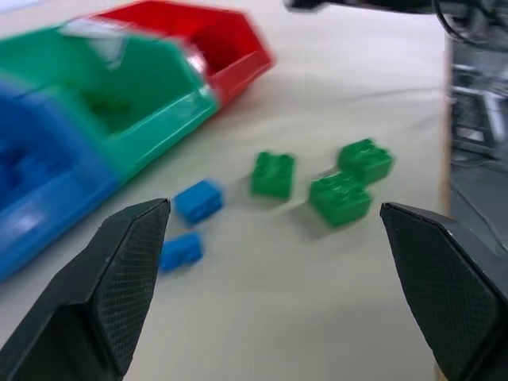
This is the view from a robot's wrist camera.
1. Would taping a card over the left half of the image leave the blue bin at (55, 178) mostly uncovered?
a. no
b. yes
a. no
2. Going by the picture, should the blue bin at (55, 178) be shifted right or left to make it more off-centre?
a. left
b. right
a. left
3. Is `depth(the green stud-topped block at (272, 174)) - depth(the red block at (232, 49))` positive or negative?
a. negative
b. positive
a. negative
